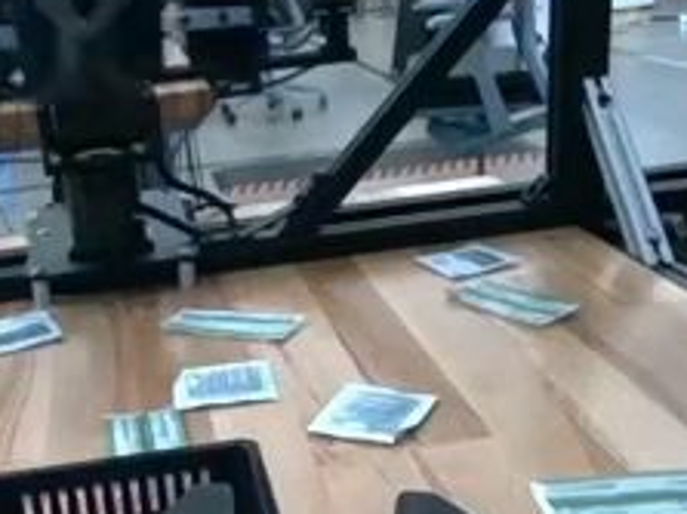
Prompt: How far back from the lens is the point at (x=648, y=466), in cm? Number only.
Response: 46

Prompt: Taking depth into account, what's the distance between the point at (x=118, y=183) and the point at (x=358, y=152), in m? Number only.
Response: 0.18

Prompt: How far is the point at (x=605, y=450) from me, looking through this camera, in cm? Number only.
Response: 47

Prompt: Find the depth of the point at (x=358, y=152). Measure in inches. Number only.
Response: 29

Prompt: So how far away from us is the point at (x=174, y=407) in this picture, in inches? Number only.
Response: 21

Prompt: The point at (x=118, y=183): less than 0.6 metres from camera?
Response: no

